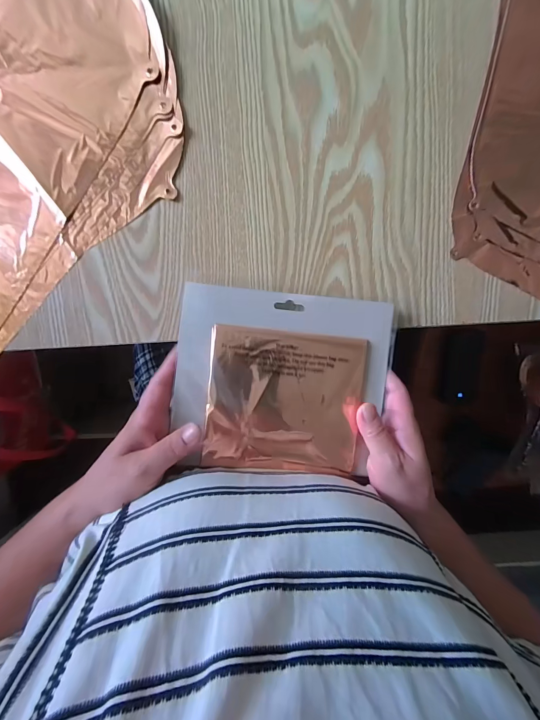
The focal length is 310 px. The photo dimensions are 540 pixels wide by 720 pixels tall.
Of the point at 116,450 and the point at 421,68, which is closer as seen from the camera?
the point at 116,450

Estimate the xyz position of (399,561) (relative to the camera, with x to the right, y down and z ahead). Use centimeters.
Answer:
(8.5, 13.1, 20.4)

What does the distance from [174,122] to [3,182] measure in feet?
0.524

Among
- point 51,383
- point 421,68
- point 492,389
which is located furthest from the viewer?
point 51,383

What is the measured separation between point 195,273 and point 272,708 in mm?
294

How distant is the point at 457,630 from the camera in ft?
0.588

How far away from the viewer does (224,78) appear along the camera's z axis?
0.900 ft

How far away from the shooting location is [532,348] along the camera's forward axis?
2.054 ft

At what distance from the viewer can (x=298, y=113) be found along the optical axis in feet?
0.922

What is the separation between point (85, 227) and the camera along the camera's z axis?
28.5 centimetres

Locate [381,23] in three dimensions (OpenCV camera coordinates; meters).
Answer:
(0.097, -0.295, 0.274)

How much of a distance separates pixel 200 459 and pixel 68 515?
0.107m

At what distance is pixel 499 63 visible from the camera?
0.281 metres

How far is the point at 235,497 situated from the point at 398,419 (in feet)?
0.522

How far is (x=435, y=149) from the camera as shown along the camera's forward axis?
0.292 m

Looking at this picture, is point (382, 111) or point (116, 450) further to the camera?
point (382, 111)

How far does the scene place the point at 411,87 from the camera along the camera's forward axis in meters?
0.283

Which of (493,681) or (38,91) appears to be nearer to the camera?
(493,681)

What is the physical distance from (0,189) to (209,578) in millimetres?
356

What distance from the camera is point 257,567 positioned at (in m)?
0.182

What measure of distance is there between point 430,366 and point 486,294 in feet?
1.304

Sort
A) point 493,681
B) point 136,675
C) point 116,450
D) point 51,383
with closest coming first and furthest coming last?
point 136,675 < point 493,681 < point 116,450 < point 51,383

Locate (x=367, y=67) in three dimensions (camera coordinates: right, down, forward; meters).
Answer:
(0.087, -0.261, 0.279)
